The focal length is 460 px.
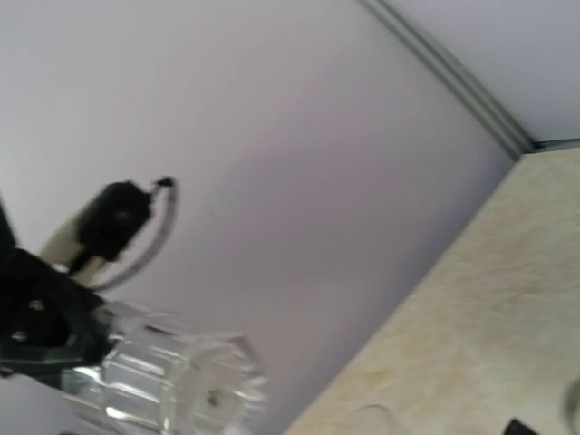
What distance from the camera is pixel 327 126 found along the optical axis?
27.16 inches

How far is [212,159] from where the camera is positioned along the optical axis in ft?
2.19

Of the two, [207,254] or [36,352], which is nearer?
[36,352]

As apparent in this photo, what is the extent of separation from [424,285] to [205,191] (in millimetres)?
346

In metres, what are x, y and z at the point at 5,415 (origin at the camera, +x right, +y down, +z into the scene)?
(-0.428, 0.302, 0.611)

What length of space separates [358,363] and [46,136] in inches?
22.19

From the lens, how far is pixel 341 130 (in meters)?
0.69

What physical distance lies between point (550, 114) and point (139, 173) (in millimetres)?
604

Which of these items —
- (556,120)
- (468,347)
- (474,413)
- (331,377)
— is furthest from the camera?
(331,377)

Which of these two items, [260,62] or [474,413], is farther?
[260,62]

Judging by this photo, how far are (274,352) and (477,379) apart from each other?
34.4cm

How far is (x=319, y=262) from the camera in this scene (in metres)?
0.69

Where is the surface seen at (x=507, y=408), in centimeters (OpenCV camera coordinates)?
(18.8, 16.1, 35.3)

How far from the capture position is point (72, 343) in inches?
9.00

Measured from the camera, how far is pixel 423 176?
711 millimetres

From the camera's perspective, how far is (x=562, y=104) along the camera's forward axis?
56.5 cm

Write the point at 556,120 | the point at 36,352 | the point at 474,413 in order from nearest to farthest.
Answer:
the point at 36,352, the point at 474,413, the point at 556,120

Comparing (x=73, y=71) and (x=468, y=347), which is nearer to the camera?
(x=468, y=347)

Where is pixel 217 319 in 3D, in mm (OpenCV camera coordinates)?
(-102, 151, 675)

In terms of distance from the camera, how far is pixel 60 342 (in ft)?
0.88

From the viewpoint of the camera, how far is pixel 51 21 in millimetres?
632

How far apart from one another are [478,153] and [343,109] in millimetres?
239

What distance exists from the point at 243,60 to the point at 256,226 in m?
0.25
